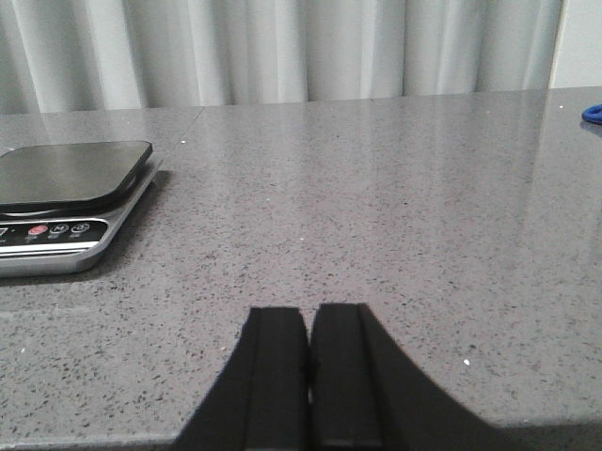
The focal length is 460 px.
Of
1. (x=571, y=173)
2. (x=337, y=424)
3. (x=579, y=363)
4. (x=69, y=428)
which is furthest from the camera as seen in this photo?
(x=571, y=173)

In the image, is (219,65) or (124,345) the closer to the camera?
(124,345)

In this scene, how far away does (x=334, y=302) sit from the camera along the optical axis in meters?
0.275

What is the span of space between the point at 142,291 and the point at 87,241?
5.6 cm

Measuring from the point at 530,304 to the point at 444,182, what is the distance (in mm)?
186

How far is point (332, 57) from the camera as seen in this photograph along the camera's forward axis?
0.773 m

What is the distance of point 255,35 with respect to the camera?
75.4 centimetres

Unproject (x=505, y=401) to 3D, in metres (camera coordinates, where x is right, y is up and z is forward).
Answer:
(0.092, -0.083, 0.208)

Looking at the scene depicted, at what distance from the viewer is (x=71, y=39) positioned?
759mm

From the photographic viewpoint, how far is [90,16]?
0.732 metres

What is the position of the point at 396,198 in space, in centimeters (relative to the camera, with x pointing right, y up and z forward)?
(8.6, 1.4, 40.6)

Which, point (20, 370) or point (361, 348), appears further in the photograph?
point (20, 370)

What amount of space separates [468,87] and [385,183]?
1.445ft

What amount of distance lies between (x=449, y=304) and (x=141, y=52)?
0.673 m

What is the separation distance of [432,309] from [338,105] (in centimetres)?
52.6

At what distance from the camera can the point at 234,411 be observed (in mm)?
72

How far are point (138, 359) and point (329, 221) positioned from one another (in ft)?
0.601

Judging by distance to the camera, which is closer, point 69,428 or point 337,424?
point 337,424

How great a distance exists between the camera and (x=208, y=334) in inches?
10.05

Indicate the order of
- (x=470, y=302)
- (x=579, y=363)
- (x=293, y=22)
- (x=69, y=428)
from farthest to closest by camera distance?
(x=293, y=22)
(x=470, y=302)
(x=579, y=363)
(x=69, y=428)

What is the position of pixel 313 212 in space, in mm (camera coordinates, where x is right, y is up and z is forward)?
(13, 2, 387)

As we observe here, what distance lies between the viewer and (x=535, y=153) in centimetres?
49.7

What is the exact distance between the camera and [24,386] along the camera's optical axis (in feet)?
0.744
